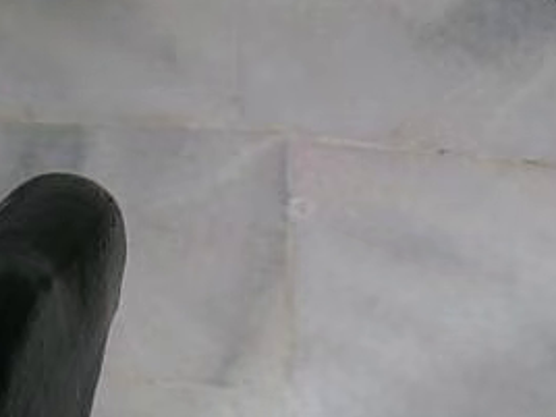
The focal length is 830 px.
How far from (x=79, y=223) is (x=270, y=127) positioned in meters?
0.55

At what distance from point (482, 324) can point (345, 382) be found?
0.13 m

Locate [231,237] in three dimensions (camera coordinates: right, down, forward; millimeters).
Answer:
(-36, 23, 673)

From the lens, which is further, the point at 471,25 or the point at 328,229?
the point at 328,229

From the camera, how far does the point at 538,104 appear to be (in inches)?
22.80

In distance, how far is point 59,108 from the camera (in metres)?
0.67

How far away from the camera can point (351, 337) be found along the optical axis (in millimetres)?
678

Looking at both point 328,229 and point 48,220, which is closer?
point 48,220

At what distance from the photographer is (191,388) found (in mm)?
734

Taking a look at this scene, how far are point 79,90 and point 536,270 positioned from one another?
0.38 m

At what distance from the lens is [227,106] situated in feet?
2.08

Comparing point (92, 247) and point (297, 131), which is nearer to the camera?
point (92, 247)

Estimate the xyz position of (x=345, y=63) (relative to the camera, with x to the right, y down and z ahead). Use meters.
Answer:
(0.050, -0.105, 0.602)

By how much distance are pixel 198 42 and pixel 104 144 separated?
0.383 feet

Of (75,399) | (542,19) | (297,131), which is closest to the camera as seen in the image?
(75,399)

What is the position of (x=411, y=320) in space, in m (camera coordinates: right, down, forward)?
(0.107, 0.088, 0.661)

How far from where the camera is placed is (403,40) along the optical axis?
0.59 m

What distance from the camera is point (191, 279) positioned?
0.69 m

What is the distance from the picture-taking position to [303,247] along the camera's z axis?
66.1cm

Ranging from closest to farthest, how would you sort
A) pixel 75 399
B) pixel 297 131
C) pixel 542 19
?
1. pixel 75 399
2. pixel 542 19
3. pixel 297 131

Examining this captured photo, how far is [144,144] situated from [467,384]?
1.053 ft

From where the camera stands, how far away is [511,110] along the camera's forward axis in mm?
585

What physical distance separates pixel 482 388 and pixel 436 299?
85 mm
